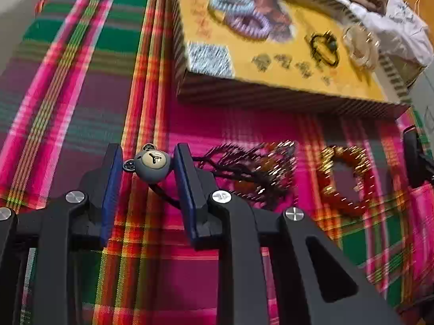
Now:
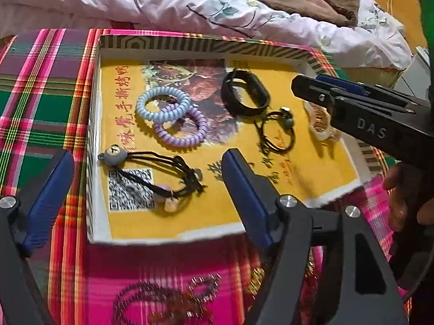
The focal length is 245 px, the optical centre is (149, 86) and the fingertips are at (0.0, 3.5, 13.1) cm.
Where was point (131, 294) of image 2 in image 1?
[217, 157]
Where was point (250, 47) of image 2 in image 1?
out of view
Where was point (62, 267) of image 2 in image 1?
[140, 121]
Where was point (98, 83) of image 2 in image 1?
out of view
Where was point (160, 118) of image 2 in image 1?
[232, 12]
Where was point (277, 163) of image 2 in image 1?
[326, 71]
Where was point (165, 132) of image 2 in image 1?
[236, 23]
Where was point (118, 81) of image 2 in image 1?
out of view
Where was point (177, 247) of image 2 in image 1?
[255, 114]
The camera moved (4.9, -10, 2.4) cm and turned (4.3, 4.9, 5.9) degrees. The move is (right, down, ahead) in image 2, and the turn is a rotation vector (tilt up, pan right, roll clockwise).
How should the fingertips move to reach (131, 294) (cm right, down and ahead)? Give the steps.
In image 1: (217, 157)
Lens distortion: too large to triangulate
Depth by eye ≈ 13.1 cm
Right of the camera ≈ -1.3 cm
Down from the camera ≈ 15.3 cm
Offset = (right, down, depth) − fingertips = (-1.3, 15.3, 13.1) − (0.0, 3.5, 13.1) = (-1.3, 11.8, 0.0) cm
Is that point where the fingertips would close? no
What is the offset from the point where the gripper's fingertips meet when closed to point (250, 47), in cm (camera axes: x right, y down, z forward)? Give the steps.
In image 1: out of view, so can't triangulate
Depth by eye ≈ 32.2 cm
Right of the camera ≈ 14.2 cm
Down from the camera ≈ -5.6 cm
Offset = (right, down, depth) − fingertips = (14.2, -5.6, 32.2) − (0.0, 3.5, 13.1) = (14.2, -9.1, 19.1) cm
Is that point where the fingertips would close? no
